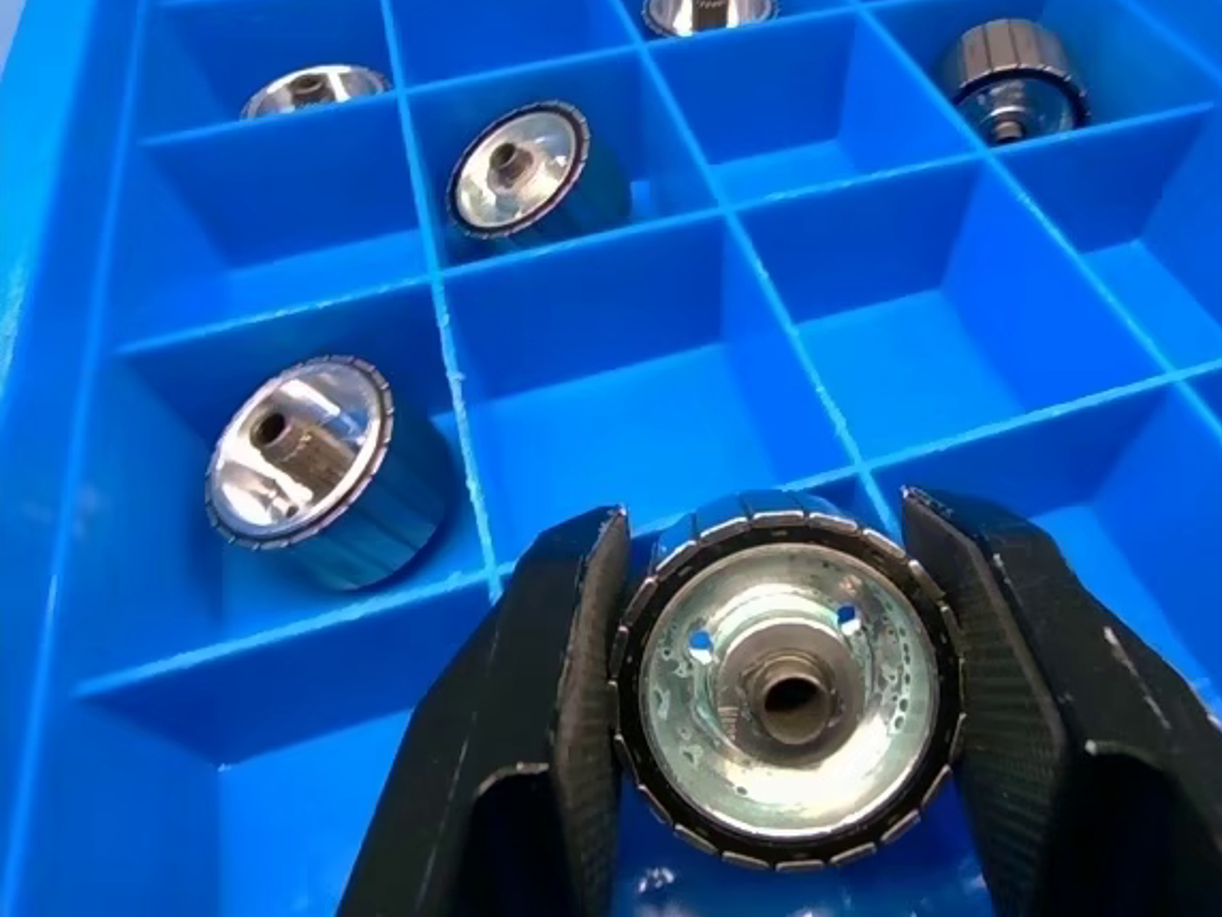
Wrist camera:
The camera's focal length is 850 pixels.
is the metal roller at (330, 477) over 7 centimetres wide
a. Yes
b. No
b.
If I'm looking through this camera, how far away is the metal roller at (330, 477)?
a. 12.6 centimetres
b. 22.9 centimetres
a.
